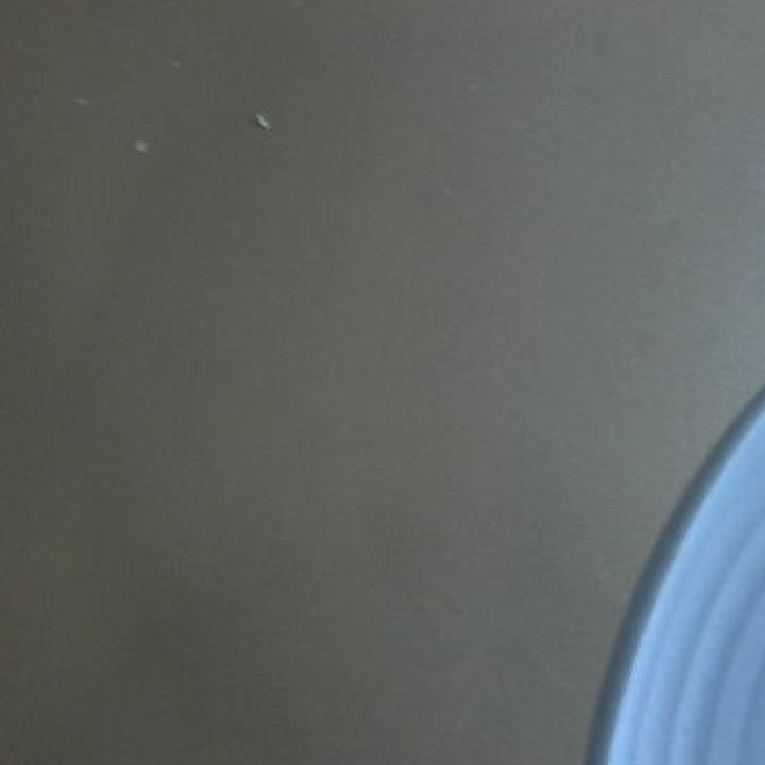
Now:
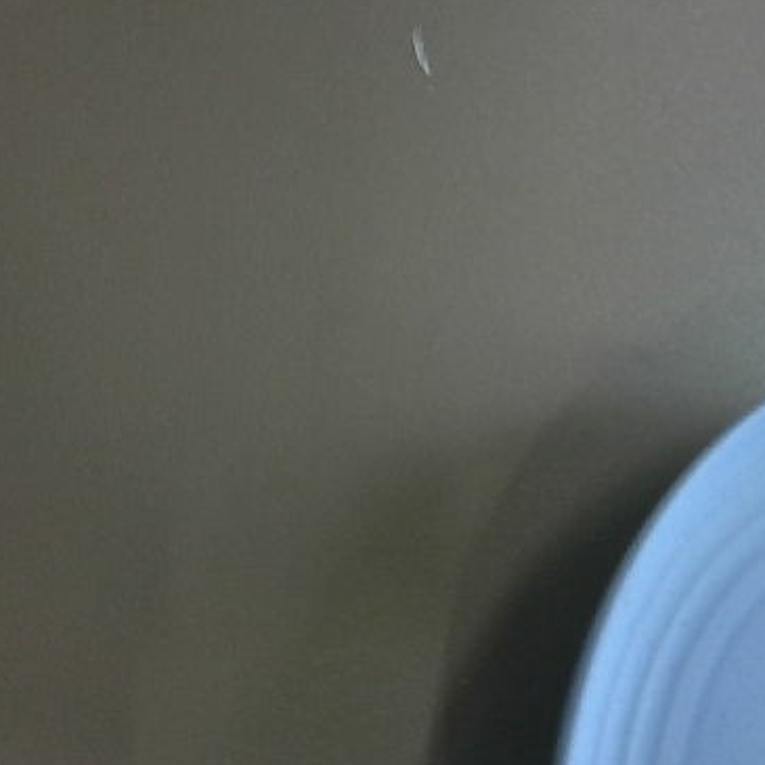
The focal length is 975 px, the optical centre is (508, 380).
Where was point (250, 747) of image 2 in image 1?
out of view
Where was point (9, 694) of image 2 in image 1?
out of view
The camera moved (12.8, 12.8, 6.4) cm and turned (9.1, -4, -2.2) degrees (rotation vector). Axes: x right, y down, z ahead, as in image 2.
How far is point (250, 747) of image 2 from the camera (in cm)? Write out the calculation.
In image 1: out of view, so can't triangulate
Estimated depth ≈ 19.3 cm
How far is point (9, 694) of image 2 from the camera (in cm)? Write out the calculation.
In image 1: out of view, so can't triangulate
Estimated depth ≈ 17.9 cm
